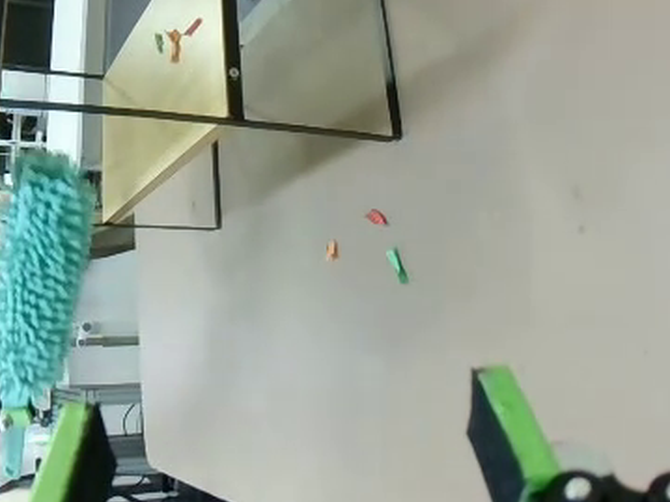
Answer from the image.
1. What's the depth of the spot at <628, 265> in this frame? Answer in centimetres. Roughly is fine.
38 centimetres
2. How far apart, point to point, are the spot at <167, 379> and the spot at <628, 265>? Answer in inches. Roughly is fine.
34 inches
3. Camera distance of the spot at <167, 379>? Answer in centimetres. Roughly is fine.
108 centimetres
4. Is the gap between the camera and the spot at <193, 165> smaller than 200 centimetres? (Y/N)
Y
